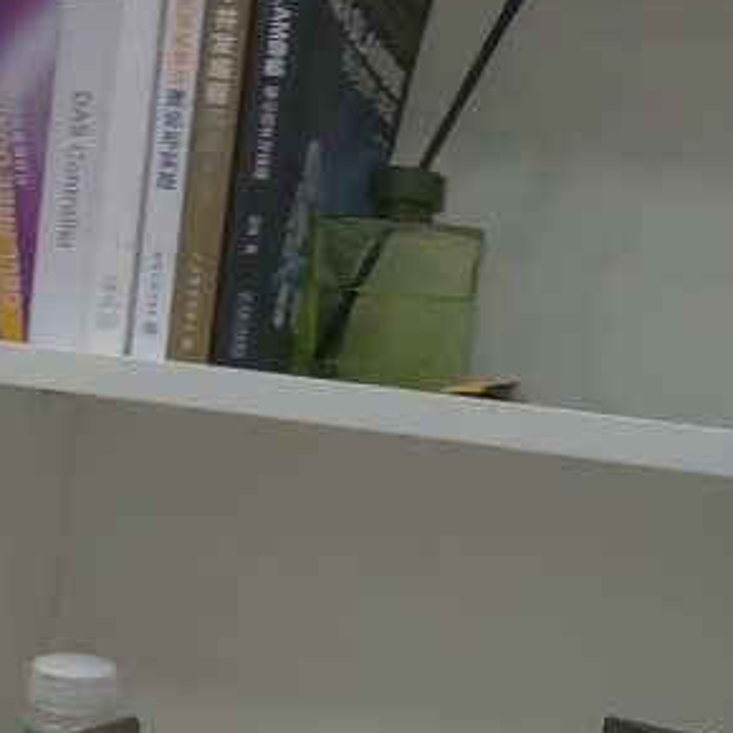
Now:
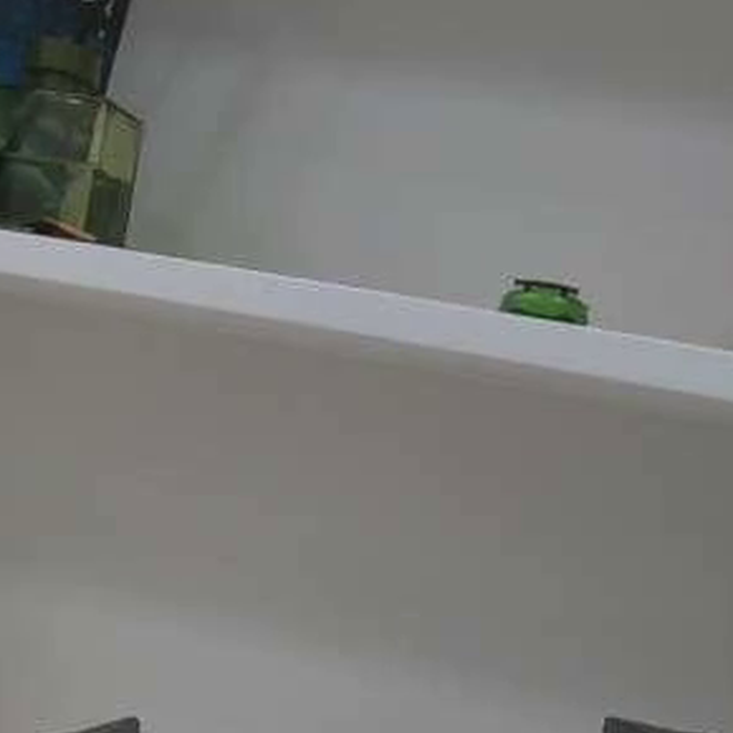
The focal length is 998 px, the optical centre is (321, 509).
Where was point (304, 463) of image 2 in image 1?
[614, 578]
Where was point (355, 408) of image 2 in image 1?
[666, 518]
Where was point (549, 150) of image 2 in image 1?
out of view
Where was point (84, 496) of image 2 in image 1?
[372, 624]
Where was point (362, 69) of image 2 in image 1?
[660, 174]
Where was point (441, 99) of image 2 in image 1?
out of view
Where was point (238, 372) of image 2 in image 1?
[538, 488]
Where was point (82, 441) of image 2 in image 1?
[367, 566]
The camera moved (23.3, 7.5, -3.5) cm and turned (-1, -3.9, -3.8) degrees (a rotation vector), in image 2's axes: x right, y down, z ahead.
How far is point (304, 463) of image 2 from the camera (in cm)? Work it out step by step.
In image 1: (614, 578)
Lens distortion: small
Corrected for the turn = (614, 578) rotated by (1, 3.9, 3.8) degrees = (684, 584)
Shift in x = 684 - 304 = 380 px
Pixels from centre = 684 - 321 = 363 px
Depth = (focal length * move right - pixels from centre * move ahead) / shift = (998 * 23.3 - 363 * (-3.5)) / 380 = (23253.4 - (-1270.5)) / 380 = 24523.9 / 380 = 64.5 cm
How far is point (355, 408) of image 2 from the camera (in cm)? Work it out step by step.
In image 1: (666, 518)
Lens distortion: small
Corrected for the turn = (666, 518) rotated by (1, 3.9, 3.8) degrees = (743, 526)
Shift in x = 743 - 355 = 388 px
Pixels from centre = 743 - 321 = 422 px
Depth = (focal length * move right - pixels from centre * move ahead) / shift = (998 * 23.3 - 422 * (-3.5)) / 388 = (23253.4 - (-1477)) / 388 = 24730.4 / 388 = 63.7 cm
